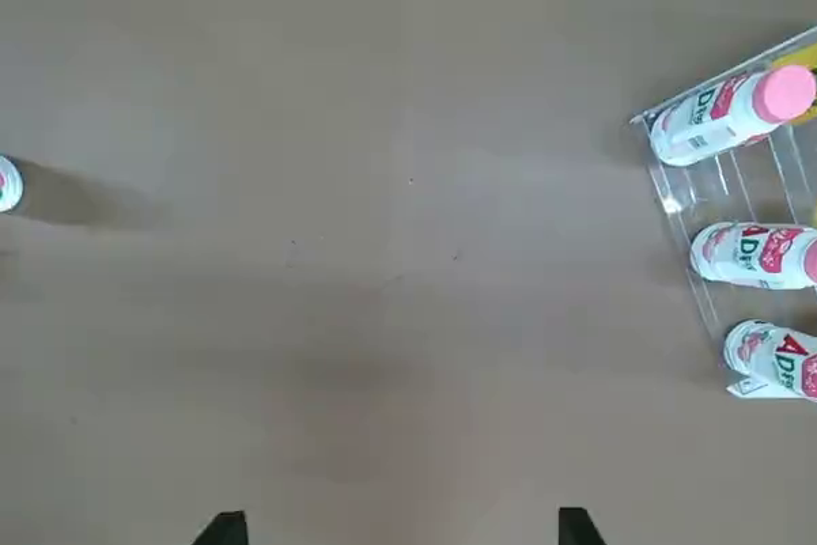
Pointing the TCP at the pink cap @ (783, 94) means moving it in the image up.
The gripper's remaining advance to be level with the pink cap @ (783, 94) is 27.0 centimetres.
The lateral correction needed for the pink cap @ (783, 94) is to the right.
